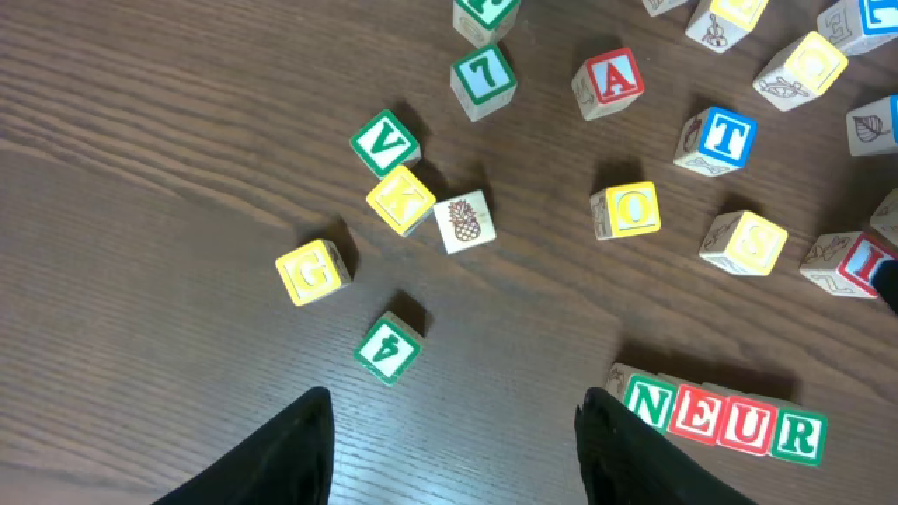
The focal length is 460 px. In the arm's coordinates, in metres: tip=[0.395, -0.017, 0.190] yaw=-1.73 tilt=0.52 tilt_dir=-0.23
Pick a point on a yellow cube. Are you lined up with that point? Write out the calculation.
Yellow cube: at (400, 198)
Spot straight below the gripper: (437, 323)
Offset right in the picture ≈ -0.023 m
Offset up in the picture ≈ 0.074 m
Picture right, in the arm's axes = (cos(yaw), sin(yaw)) = (cos(-1.73), sin(-1.73)) = (-0.159, -0.987)
Picture up, in the arm's axes = (-sin(yaw), cos(yaw)) = (0.987, -0.159)
Move = offset right * picture right + offset up * picture up = -0.023 * (-0.159, -0.987) + 0.074 * (0.987, -0.159) = (0.077, 0.011) m
New position = tip + move = (0.395, -0.017) + (0.077, 0.011) = (0.472, -0.006) m
Length of the move = sqrt(0.077^2 + 0.011^2) = 0.078 m
Lined up (within 0.02 m)? 0.078 >= 0.02, so no
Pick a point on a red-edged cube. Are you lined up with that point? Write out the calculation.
Red-edged cube: at (609, 86)
Spot straight below the gripper: (437, 323)
Offset right in the picture ≈ 0.099 m
Offset up in the picture ≈ 0.144 m
Picture right, in the arm's axes = (cos(yaw), sin(yaw)) = (cos(-1.73), sin(-1.73)) = (-0.159, -0.987)
Picture up, in the arm's axes = (-sin(yaw), cos(yaw)) = (0.987, -0.159)
Move = offset right * picture right + offset up * picture up = 0.099 * (-0.159, -0.987) + 0.144 * (0.987, -0.159) = (0.126, -0.121) m
New position = tip + move = (0.395, -0.017) + (0.126, -0.121) = (0.521, -0.138) m
Length of the move = sqrt(0.126^2 + (-0.121)^2) = 0.175 m
Lined up (within 0.02 m)? 0.175 >= 0.02, so no
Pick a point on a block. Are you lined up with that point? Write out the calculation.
Block: at (806, 68)
Spot straight below the gripper: (437, 323)
Offset right in the picture ≈ 0.219 m
Offset up in the picture ≈ 0.158 m
Picture right, in the arm's axes = (cos(yaw), sin(yaw)) = (cos(-1.73), sin(-1.73)) = (-0.159, -0.987)
Picture up, in the arm's axes = (-sin(yaw), cos(yaw)) = (0.987, -0.159)
Move = offset right * picture right + offset up * picture up = 0.219 * (-0.159, -0.987) + 0.158 * (0.987, -0.159) = (0.121, -0.241) m
New position = tip + move = (0.395, -0.017) + (0.121, -0.241) = (0.516, -0.258) m
Length of the move = sqrt(0.121^2 + (-0.241)^2) = 0.270 m
Lined up (within 0.02 m)? 0.270 >= 0.02, so no
